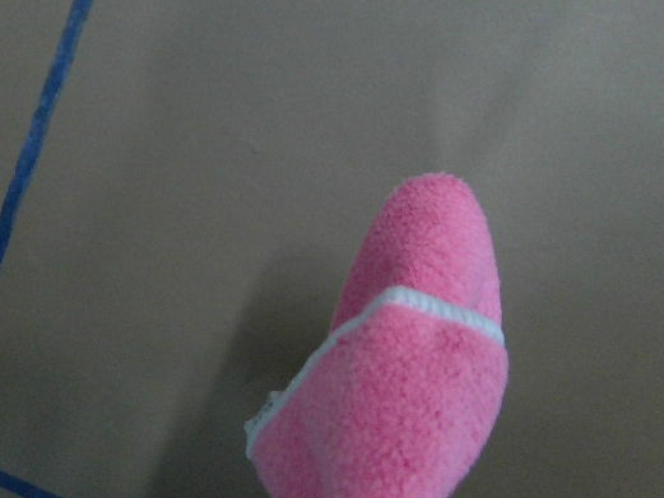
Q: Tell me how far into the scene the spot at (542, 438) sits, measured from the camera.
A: ~31.8cm.
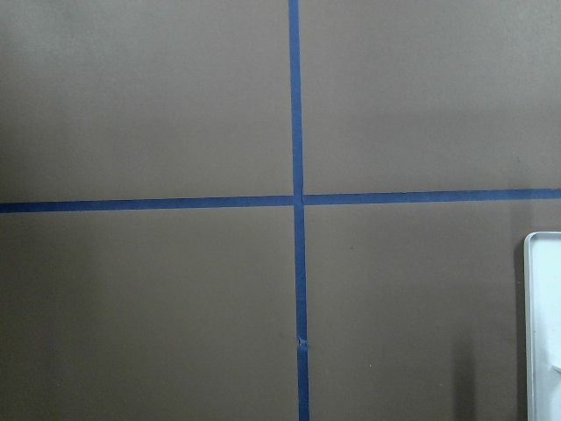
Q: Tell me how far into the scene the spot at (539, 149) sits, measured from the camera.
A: ~37.7cm.
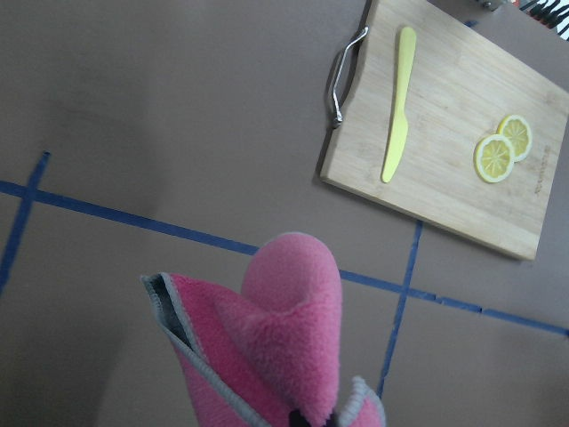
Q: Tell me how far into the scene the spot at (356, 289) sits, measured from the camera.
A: ~46.5cm.
